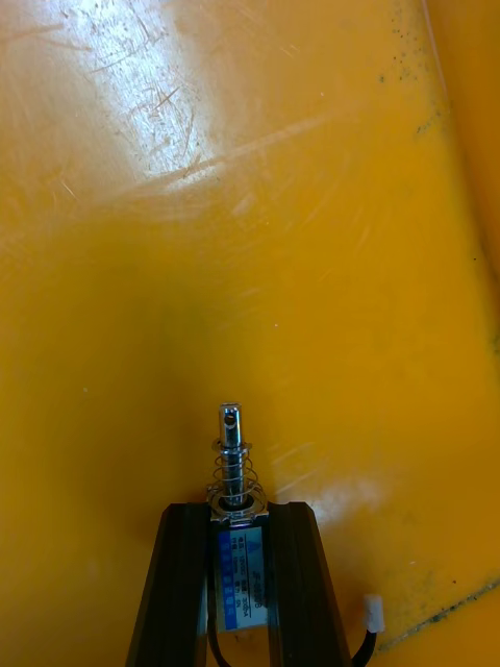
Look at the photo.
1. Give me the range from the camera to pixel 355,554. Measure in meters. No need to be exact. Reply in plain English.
It's 0.12 metres away.
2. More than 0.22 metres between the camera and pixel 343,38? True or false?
False
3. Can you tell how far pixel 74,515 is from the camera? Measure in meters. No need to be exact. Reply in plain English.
The depth is 0.10 metres.
